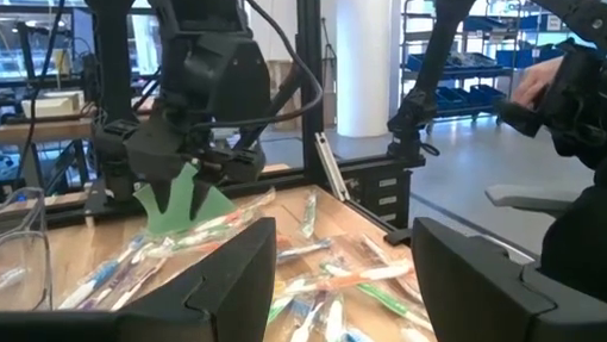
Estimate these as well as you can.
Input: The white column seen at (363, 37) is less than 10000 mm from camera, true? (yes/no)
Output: Yes
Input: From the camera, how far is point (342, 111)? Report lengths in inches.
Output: 182.1 in
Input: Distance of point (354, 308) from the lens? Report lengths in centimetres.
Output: 40.1 cm
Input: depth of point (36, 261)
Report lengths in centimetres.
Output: 53.3 cm
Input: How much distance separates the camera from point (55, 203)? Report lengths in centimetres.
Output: 71.1 cm
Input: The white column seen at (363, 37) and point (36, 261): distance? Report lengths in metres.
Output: 4.221 m
